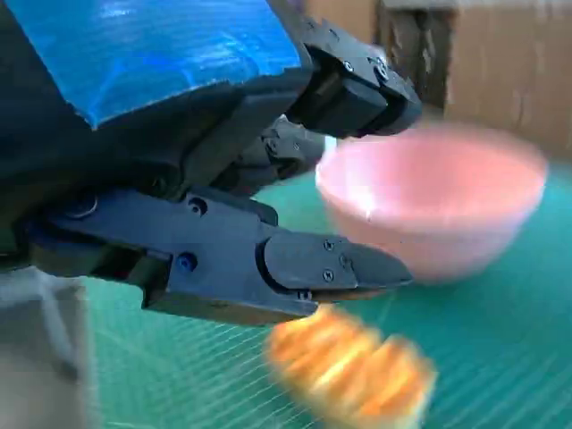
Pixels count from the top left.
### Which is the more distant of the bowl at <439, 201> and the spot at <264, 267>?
The bowl at <439, 201>.

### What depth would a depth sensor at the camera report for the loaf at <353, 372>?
~8.7 inches.

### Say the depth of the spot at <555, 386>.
~9.1 inches.

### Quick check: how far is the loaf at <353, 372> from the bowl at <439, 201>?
~9.5 inches.

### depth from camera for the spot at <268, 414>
~9.3 inches.

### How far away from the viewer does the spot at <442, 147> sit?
~15.2 inches.

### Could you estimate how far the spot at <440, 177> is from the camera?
~15.4 inches.

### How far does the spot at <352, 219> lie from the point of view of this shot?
~11.4 inches.

